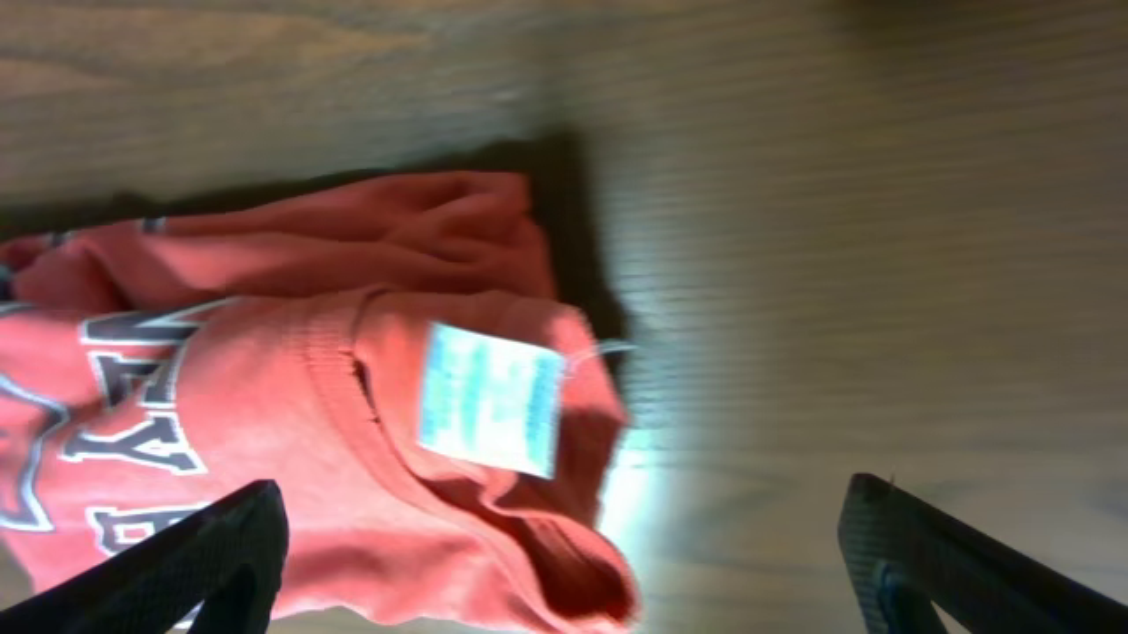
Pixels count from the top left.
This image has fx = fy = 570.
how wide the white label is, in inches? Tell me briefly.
Something like 1.3 inches.

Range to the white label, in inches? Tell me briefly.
Maybe 5.5 inches.

